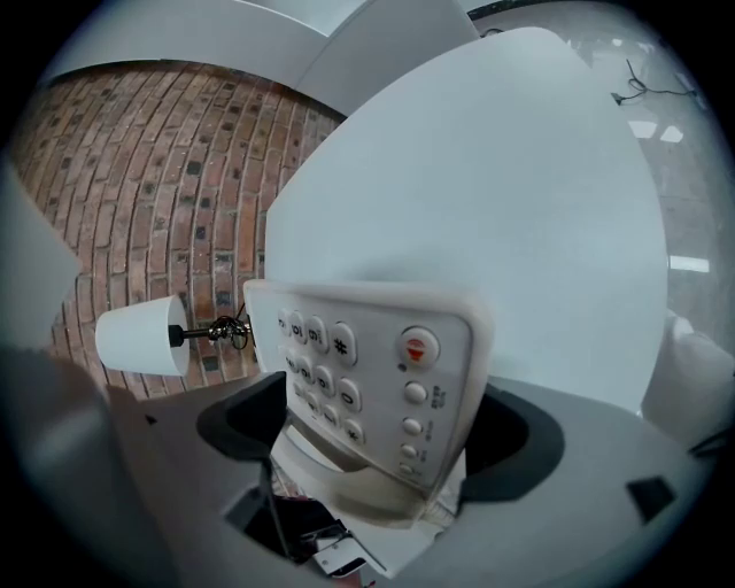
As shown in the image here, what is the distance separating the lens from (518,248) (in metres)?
0.072

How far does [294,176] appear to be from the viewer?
26.8 cm

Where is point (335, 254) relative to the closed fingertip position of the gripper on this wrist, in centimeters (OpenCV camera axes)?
(-2.9, -9.4, 7.9)

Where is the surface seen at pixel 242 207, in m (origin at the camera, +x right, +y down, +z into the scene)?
(-0.351, -0.237, 0.394)

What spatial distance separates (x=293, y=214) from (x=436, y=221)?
257 millimetres

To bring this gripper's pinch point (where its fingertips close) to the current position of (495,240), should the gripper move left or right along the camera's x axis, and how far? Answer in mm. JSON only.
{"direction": "right", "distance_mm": 76}

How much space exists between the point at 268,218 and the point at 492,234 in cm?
49.7

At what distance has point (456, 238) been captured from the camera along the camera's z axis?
9.6cm

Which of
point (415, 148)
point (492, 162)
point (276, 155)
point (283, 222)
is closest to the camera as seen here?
point (492, 162)

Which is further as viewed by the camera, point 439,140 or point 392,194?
point 392,194

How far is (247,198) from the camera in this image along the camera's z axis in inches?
15.69

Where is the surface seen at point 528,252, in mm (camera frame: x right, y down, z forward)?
(81, -20, 69)

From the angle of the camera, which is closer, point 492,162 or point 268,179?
point 492,162

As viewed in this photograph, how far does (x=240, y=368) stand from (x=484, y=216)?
58.7 cm

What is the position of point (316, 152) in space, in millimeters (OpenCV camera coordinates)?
(-77, -206, 208)

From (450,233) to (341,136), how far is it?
0.607 feet

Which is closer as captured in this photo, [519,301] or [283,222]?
[519,301]

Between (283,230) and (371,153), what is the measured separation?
0.806 ft

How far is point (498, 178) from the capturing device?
2.87 inches

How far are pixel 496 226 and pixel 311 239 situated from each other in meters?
0.211

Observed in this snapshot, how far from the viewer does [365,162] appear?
0.142 meters

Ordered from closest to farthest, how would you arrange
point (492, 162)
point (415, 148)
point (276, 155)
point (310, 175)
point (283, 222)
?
point (492, 162), point (415, 148), point (310, 175), point (283, 222), point (276, 155)

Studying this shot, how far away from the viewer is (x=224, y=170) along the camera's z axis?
0.340 meters

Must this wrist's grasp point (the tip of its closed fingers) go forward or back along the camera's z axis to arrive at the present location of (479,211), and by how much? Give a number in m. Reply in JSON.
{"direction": "back", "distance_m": 0.022}

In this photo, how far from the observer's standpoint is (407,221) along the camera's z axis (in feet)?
0.392

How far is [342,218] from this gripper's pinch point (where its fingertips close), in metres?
0.148

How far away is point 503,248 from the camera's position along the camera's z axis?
3.06 inches
